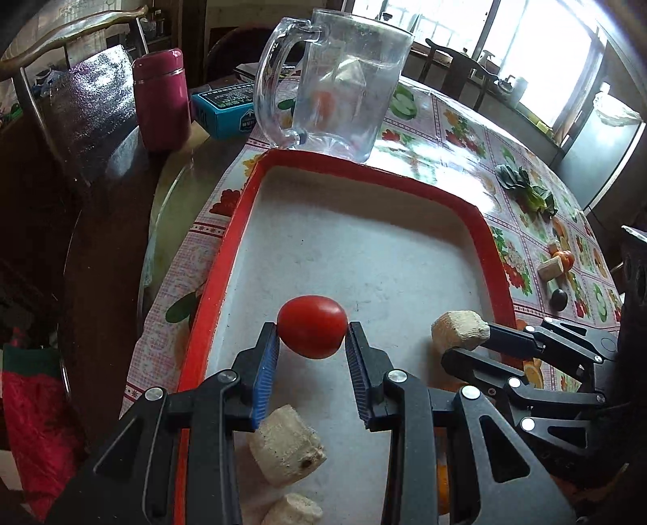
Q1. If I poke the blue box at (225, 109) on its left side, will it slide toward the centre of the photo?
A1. Yes

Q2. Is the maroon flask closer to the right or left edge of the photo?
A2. Left

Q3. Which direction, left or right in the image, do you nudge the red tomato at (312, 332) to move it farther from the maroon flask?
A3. Right

